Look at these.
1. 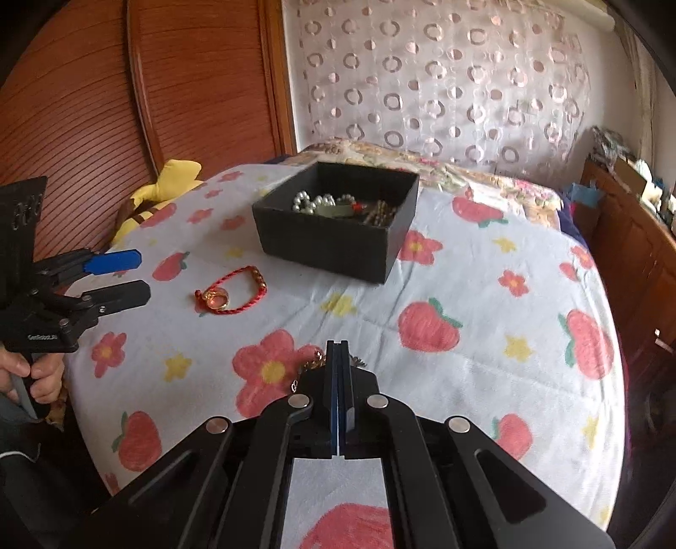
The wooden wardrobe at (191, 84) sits 0.64 meters from the camera.
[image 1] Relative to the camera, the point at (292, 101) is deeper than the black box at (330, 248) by 1.67 meters.
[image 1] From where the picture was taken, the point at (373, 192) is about 0.29 meters away.
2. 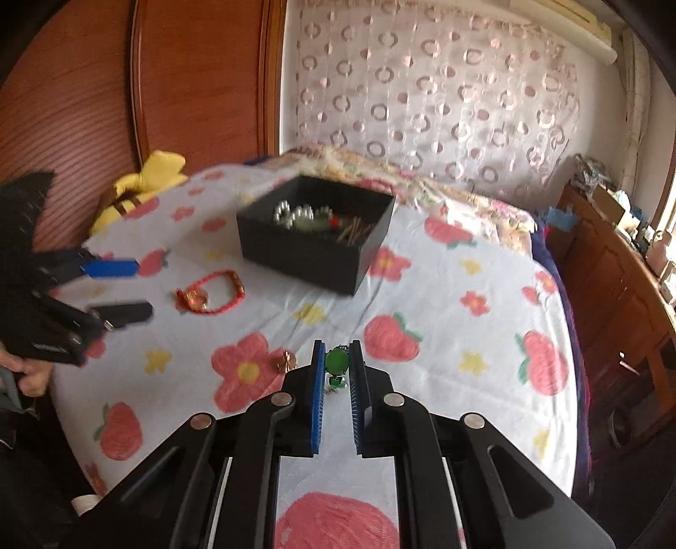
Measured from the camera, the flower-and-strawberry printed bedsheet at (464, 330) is 0.22 meters away.
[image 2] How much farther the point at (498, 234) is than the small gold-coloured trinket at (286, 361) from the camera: 0.73 meters.
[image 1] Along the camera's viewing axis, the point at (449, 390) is 0.15 meters out.
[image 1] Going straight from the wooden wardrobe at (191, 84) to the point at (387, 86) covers 1.48 meters.
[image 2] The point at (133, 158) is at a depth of 0.62 meters.
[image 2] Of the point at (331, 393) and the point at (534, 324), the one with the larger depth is the point at (534, 324).
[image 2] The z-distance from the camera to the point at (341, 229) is 0.27 meters.
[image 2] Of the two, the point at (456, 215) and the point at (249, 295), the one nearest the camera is the point at (249, 295).
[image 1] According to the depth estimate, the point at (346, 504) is 0.10 meters from the camera.
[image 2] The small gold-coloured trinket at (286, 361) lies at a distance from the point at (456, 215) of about 1.00 meters.
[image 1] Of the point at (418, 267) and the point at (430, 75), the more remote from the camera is the point at (430, 75).
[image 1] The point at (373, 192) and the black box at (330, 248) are 0.12 meters apart.
